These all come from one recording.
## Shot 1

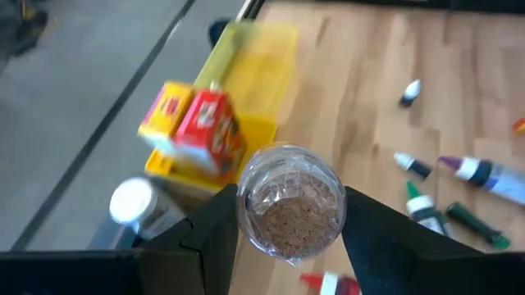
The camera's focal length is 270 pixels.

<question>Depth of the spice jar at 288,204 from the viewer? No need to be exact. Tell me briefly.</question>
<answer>About 8 cm.</answer>
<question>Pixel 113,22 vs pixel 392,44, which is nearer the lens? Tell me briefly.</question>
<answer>pixel 392,44</answer>
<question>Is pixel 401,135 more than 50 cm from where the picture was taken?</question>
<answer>no</answer>
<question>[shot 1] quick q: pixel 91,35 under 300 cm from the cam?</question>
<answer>yes</answer>
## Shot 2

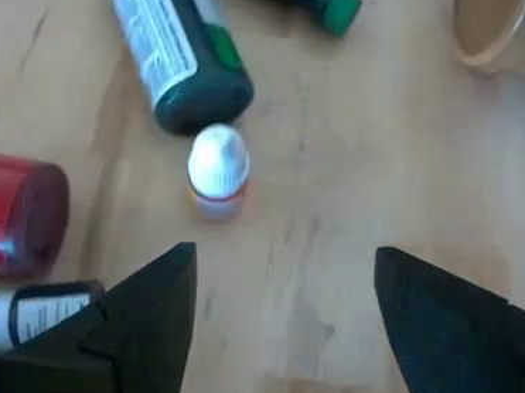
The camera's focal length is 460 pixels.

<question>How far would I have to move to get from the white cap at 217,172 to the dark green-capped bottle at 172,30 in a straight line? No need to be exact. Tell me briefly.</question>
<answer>Looks like 5 cm.</answer>
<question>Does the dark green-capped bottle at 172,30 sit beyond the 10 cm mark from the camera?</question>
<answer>yes</answer>
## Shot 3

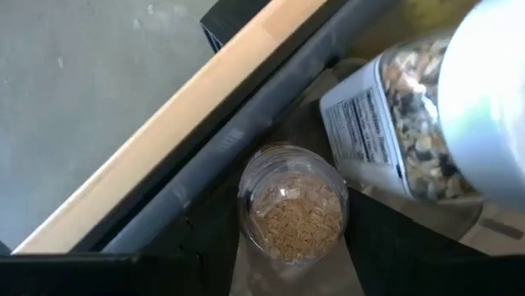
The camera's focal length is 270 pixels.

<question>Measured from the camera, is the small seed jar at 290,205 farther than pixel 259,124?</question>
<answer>no</answer>
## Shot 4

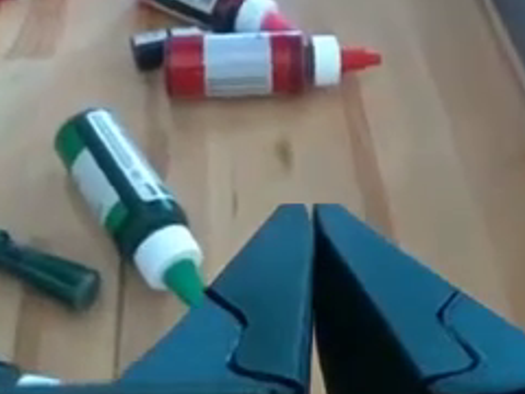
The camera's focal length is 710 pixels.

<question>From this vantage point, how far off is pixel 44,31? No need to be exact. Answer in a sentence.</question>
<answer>That's 43 cm.</answer>
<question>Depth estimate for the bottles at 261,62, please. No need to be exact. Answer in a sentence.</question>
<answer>It's about 38 cm away.</answer>
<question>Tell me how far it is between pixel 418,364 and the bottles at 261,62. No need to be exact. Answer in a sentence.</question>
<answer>I'd say 32 cm.</answer>
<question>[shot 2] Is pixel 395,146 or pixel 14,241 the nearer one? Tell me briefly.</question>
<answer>Pixel 14,241, I think.</answer>
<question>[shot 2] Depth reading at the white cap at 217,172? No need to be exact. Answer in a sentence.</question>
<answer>The white cap at 217,172 sits about 12 cm away.</answer>
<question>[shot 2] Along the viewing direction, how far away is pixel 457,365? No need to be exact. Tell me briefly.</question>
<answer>Maybe 7 cm.</answer>
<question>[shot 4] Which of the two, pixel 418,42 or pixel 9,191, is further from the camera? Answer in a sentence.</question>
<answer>I think pixel 418,42.</answer>
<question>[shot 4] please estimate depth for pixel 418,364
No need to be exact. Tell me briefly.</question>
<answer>Estimated at 6 cm.</answer>
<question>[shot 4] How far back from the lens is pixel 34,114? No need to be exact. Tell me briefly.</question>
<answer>Approximately 39 cm.</answer>
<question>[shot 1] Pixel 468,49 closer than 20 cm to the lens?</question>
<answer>no</answer>
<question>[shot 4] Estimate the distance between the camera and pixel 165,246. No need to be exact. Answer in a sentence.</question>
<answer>It's 31 cm away.</answer>
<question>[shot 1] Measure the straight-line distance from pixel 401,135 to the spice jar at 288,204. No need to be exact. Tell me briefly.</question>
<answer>Somewhere around 36 cm.</answer>
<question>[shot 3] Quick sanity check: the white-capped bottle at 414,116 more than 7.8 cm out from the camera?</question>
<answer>no</answer>
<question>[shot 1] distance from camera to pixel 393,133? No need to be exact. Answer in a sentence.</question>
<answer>That's 39 cm.</answer>
